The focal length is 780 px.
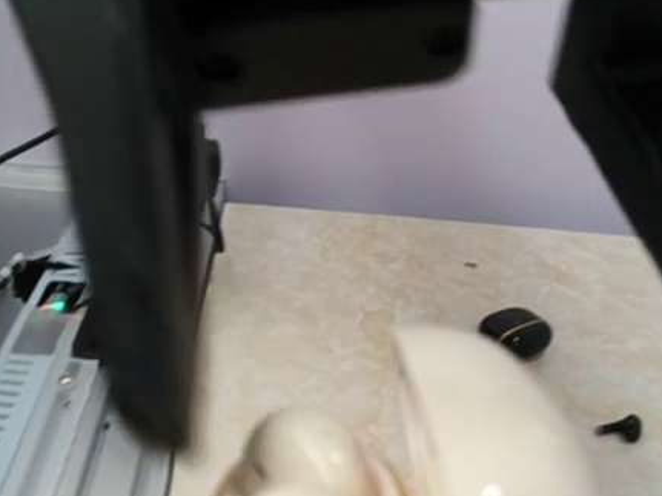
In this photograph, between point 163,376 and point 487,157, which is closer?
point 163,376

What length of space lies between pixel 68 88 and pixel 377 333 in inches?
20.27

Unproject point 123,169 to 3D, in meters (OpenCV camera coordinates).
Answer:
(-0.019, -0.007, 0.070)

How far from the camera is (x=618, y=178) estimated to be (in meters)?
0.12

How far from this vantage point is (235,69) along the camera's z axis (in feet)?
0.43

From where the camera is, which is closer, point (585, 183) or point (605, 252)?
point (605, 252)

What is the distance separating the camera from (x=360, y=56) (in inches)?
5.21

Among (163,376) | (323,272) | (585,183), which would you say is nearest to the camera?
(163,376)

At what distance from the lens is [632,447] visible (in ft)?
1.61

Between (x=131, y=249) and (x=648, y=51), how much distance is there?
0.09m

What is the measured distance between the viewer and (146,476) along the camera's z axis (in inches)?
16.64

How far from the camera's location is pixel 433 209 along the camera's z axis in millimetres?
817

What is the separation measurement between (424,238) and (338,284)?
0.425 feet

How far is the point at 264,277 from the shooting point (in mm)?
632

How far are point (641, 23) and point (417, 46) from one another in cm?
3.9

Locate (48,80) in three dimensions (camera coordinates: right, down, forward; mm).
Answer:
(-27, -16, 72)

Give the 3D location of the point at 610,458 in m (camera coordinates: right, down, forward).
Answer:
(0.179, 0.134, 0.478)

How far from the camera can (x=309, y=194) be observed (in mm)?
804

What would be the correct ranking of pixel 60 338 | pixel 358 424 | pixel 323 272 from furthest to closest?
pixel 323 272 > pixel 60 338 > pixel 358 424

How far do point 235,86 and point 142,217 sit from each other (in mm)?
70

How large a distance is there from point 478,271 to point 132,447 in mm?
356

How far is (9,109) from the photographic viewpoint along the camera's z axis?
2.444 feet

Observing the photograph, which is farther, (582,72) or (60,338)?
(60,338)
